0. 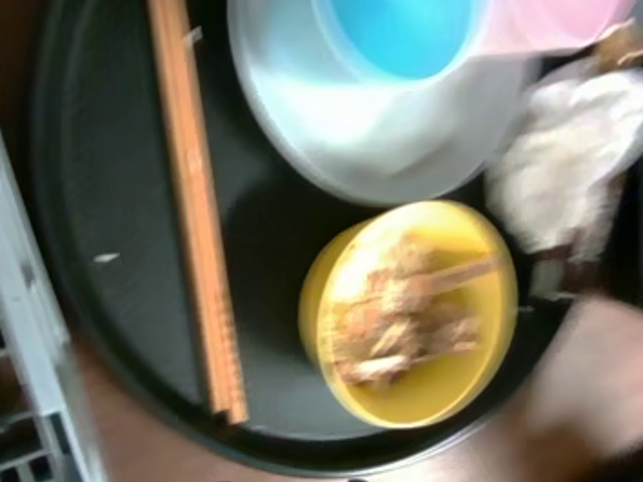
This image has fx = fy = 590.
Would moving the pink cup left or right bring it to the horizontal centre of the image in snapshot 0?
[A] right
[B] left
B
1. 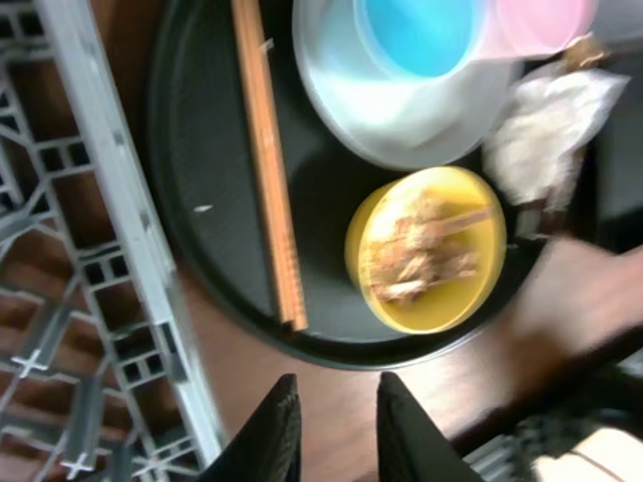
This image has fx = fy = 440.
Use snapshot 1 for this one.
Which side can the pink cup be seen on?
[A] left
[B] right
B
